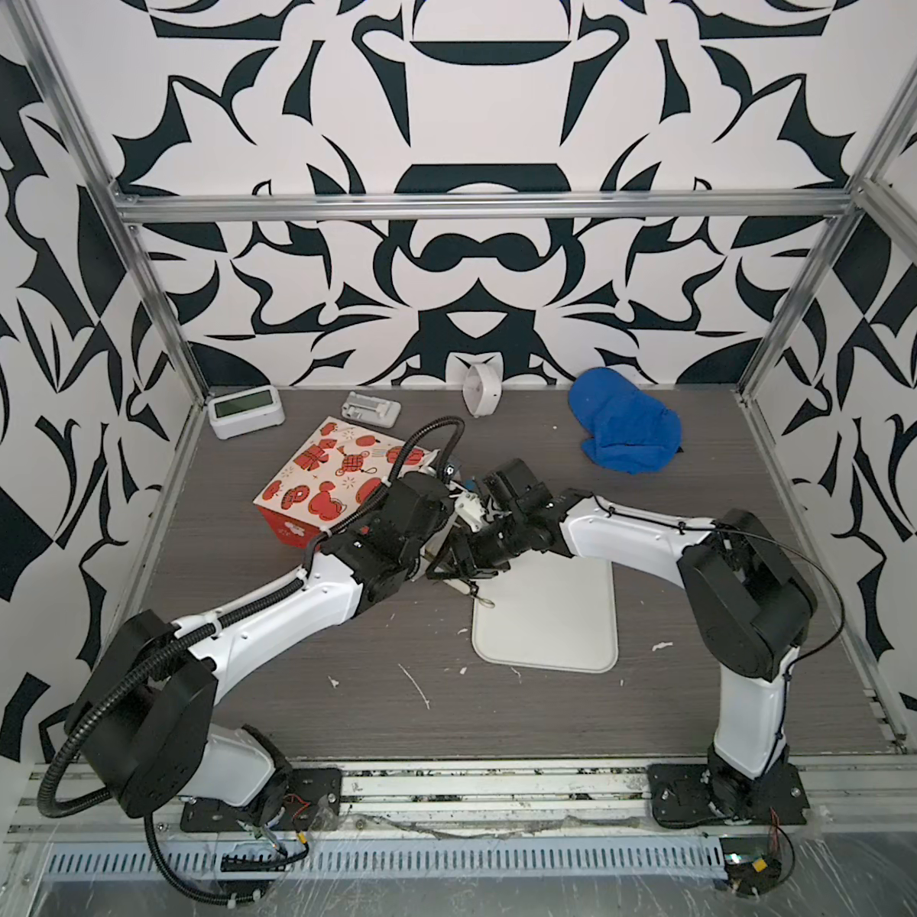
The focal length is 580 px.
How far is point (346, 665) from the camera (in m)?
0.864
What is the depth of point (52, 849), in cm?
71.9
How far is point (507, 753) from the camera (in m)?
0.789
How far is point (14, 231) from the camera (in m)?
0.756
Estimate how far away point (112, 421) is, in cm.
97.5
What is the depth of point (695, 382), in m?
1.260
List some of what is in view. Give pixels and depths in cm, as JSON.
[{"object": "aluminium frame base rail", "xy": [915, 806], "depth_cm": 74.5}, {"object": "blue cap", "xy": [631, 429], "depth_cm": 114.7}, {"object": "white digital clock", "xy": [230, 416], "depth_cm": 112.2}]
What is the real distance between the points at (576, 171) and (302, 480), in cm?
66.5
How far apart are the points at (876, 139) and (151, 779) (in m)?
1.205
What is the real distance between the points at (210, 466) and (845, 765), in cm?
114.0
